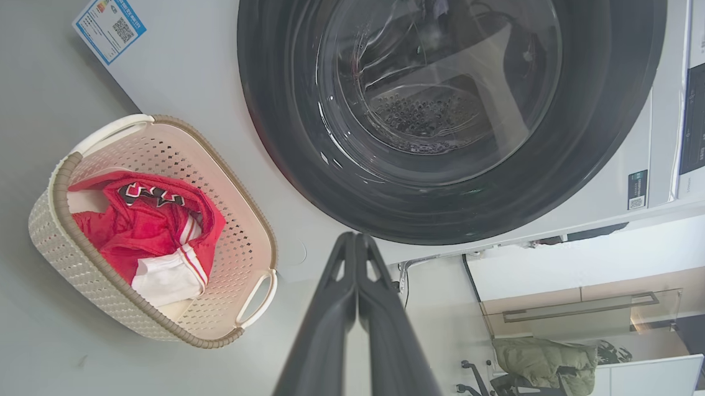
<question>is the spot at (165,384) more distant from the lens than the spot at (537,40)
True or false?</question>
<answer>true</answer>
<question>What's the camera's distance to the spot at (410,46) (centimetres)?</question>
<answer>40.4 cm</answer>
<question>Of the spot at (586,87) and the spot at (359,161), which is a longer way from the camera?</question>
<answer>the spot at (359,161)</answer>
